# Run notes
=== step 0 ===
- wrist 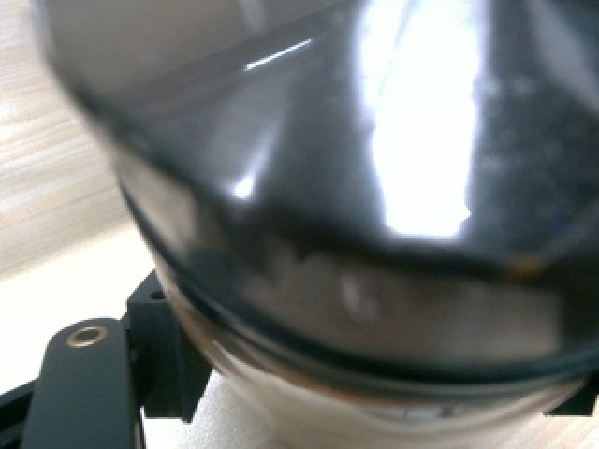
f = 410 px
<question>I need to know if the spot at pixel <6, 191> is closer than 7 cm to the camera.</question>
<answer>No</answer>
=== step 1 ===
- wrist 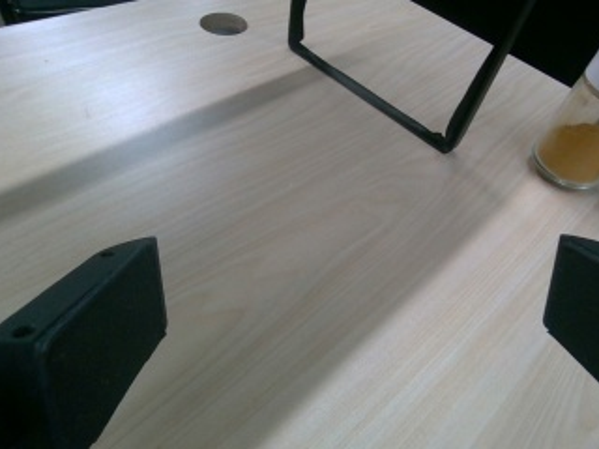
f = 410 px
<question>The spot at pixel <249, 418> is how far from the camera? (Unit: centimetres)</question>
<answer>18.7</answer>
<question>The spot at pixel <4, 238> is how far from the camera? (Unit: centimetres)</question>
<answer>22.7</answer>
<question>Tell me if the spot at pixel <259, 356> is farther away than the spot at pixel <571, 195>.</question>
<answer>No</answer>
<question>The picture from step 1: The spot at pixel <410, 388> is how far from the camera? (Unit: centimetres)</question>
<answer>20.4</answer>
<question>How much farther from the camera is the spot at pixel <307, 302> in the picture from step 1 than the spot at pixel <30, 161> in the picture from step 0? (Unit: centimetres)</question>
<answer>4.8</answer>
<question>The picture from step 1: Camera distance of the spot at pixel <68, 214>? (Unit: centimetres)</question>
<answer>24.2</answer>
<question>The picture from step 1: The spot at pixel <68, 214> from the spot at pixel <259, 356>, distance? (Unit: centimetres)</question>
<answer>14.1</answer>
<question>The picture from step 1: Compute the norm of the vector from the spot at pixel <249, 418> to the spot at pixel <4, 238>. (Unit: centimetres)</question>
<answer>16.6</answer>
